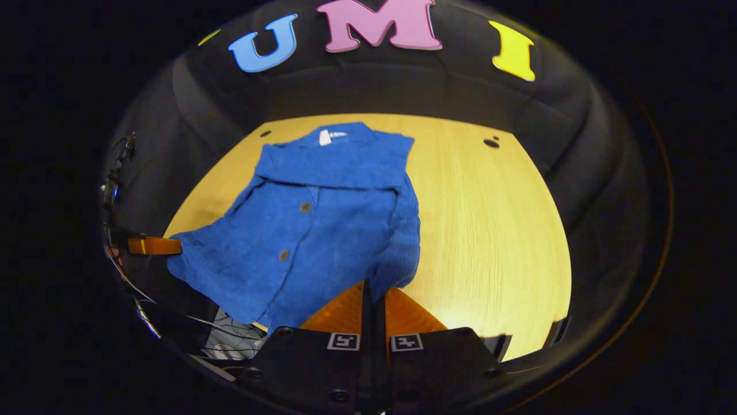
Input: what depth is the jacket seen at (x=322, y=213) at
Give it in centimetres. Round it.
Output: around 32 cm
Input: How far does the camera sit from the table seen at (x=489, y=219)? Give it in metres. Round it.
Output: around 0.29 m
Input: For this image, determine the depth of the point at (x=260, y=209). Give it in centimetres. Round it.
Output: around 34 cm
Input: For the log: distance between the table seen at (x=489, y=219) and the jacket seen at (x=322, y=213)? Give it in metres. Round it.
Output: around 0.31 m
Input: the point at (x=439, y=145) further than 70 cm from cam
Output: no
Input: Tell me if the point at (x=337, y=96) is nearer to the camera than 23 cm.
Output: no
